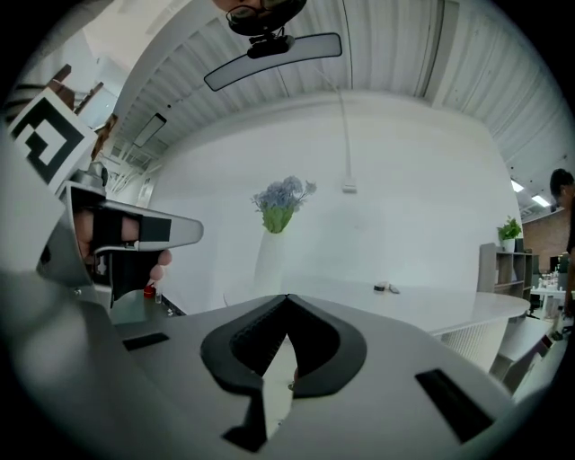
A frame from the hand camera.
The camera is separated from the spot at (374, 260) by 670 mm.
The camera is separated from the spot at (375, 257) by 673 mm.
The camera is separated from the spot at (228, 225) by 1041 mm.
